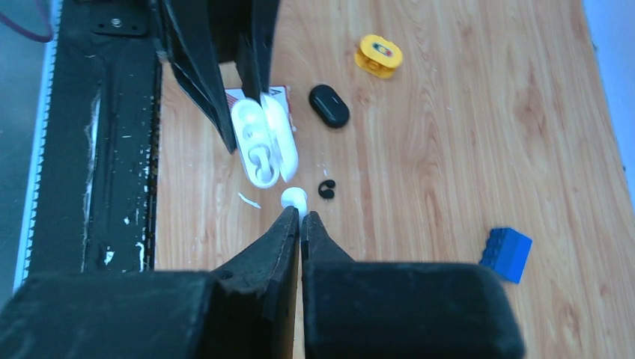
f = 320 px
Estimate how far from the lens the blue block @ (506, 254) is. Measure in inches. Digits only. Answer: 16.4
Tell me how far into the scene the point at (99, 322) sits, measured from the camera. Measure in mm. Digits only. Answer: 31
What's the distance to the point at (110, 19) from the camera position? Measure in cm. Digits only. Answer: 41.8
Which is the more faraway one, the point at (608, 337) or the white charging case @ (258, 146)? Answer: point at (608, 337)
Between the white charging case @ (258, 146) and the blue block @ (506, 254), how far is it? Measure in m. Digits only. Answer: 0.364
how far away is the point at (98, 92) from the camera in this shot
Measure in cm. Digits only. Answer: 40.0
